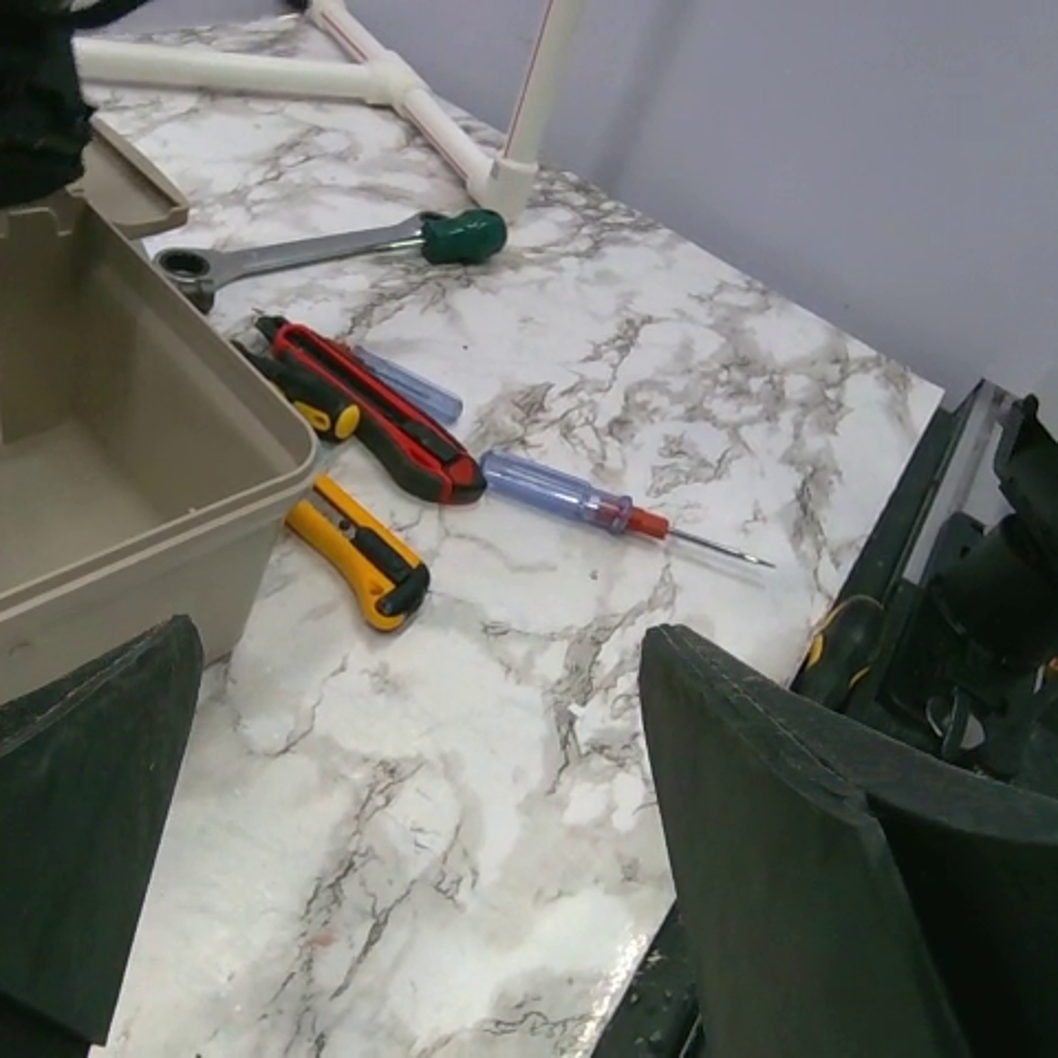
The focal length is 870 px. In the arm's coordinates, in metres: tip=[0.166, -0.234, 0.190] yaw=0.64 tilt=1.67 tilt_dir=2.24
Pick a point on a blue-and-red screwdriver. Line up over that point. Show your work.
Blue-and-red screwdriver: pixel (587, 497)
Spot straight below the gripper: (297, 988)
Gap right in the image ≈ 0.116 m
Gap up in the image ≈ 0.244 m
Image right, in the arm's axes = (cos(yaw), sin(yaw)) = (cos(0.64), sin(0.64)) = (0.802, 0.597)
Image up, in the arm's axes = (-sin(yaw), cos(yaw)) = (-0.597, 0.802)
Move = gap right × image right + gap up × image up = 0.116 × (0.802, 0.597) + 0.244 × (-0.597, 0.802) = (-0.053, 0.265) m
New position = tip + move = (0.166, -0.234) + (-0.053, 0.265) = (0.113, 0.031) m
Distance to move = √((-0.053)² + 0.265²) = 0.270 m
Lined up to begin with (within 0.02 m)? 0.270 ≥ 0.02, so no
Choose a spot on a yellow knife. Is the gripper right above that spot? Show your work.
Yellow knife: pixel (362, 552)
Spot straight below the gripper: (297, 988)
Gap right in the image ≈ 0.002 m
Gap up in the image ≈ 0.172 m
Image right, in the arm's axes = (cos(yaw), sin(yaw)) = (cos(0.64), sin(0.64)) = (0.802, 0.597)
Image up, in the arm's axes = (-sin(yaw), cos(yaw)) = (-0.597, 0.802)
Move = gap right × image right + gap up × image up = 0.002 × (0.802, 0.597) + 0.172 × (-0.597, 0.802) = (-0.101, 0.139) m
New position = tip + move = (0.166, -0.234) + (-0.101, 0.139) = (0.065, -0.095) m
Distance to move = √((-0.101)² + 0.139²) = 0.172 m
Lined up (within 0.02 m)? 0.172 ≥ 0.02, so no
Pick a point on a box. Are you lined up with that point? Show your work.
Box: pixel (113, 463)
Spot straight below the gripper: (297, 988)
Gap right in the image ≈ -0.111 m
Gap up in the image ≈ 0.200 m
Image right, in the arm's axes = (cos(yaw), sin(yaw)) = (cos(0.64), sin(0.64)) = (0.802, 0.597)
Image up, in the arm's axes = (-sin(yaw), cos(yaw)) = (-0.597, 0.802)
Move = gap right × image right + gap up × image up = -0.111 × (0.802, 0.597) + 0.200 × (-0.597, 0.802) = (-0.208, 0.094) m
New position = tip + move = (0.166, -0.234) + (-0.208, 0.094) = (-0.042, -0.140) m
Distance to move = √((-0.208)² + 0.094²) = 0.228 m
Lined up (within 0.02 m)? 0.228 ≥ 0.02, so no
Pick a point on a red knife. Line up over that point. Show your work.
Red knife: pixel (378, 408)
Spot straight below the gripper: (297, 988)
Gap right in the image ≈ 0.001 m
Gap up in the image ≈ 0.273 m
Image right, in the arm's axes = (cos(yaw), sin(yaw)) = (cos(0.64), sin(0.64)) = (0.802, 0.597)
Image up, in the arm's axes = (-sin(yaw), cos(yaw)) = (-0.597, 0.802)
Move = gap right × image right + gap up × image up = 0.001 × (0.802, 0.597) + 0.273 × (-0.597, 0.802) = (-0.162, 0.220) m
New position = tip + move = (0.166, -0.234) + (-0.162, 0.220) = (0.004, -0.014) m
Distance to move = √((-0.162)² + 0.220²) = 0.273 m
Lined up to begin with (within 0.02 m)? 0.273 ≥ 0.02, so no
